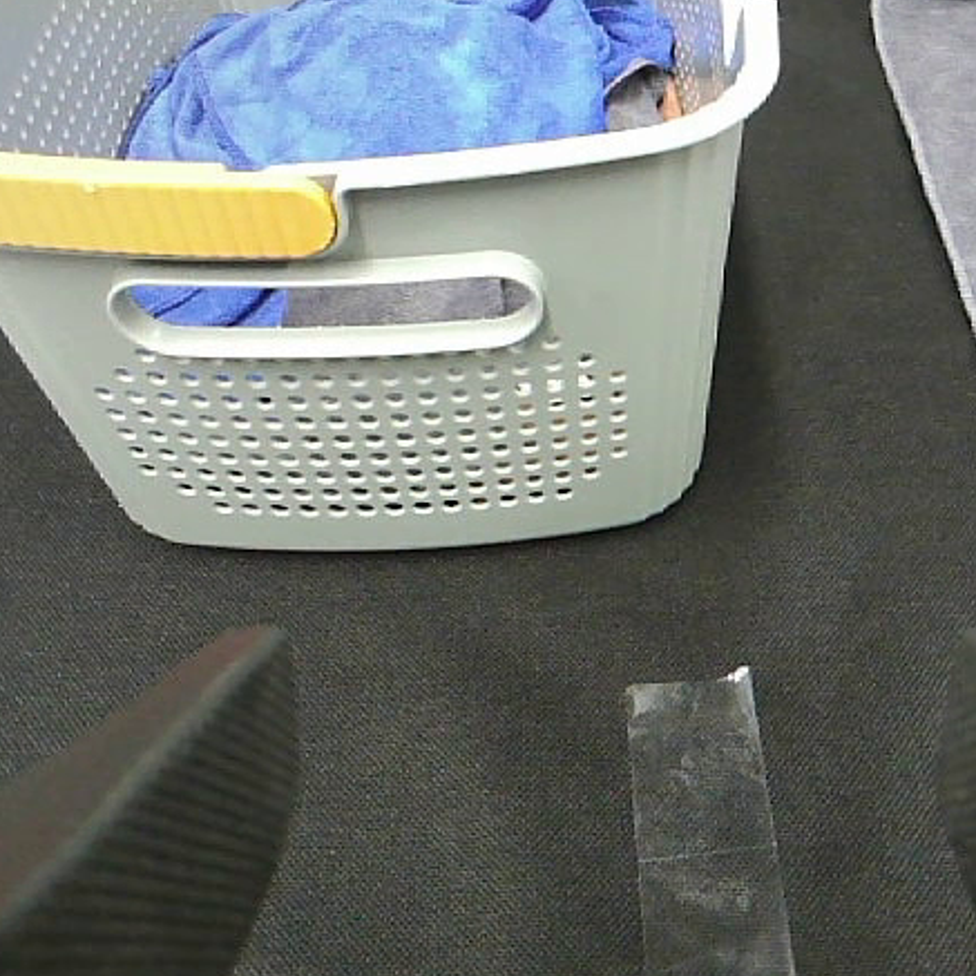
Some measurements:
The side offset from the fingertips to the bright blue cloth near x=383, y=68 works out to 10 cm to the left.
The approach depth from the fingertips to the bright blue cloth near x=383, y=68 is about 40 cm.
